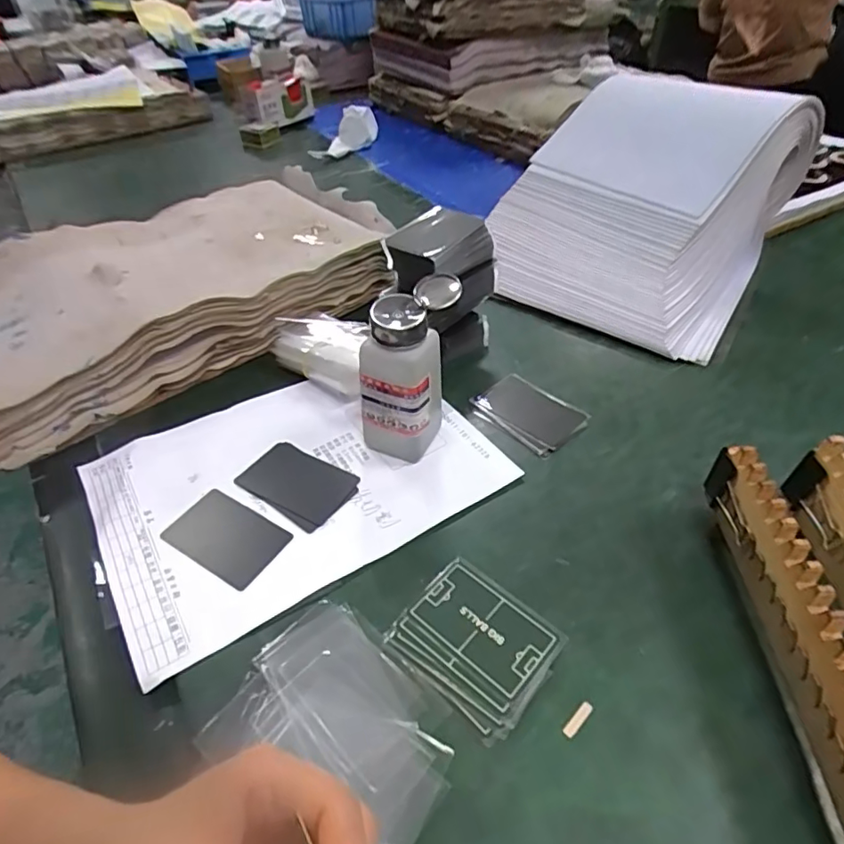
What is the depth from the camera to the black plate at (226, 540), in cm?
40.3
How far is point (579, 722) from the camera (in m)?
0.308
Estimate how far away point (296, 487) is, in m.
0.436
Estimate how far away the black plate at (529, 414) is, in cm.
49.1
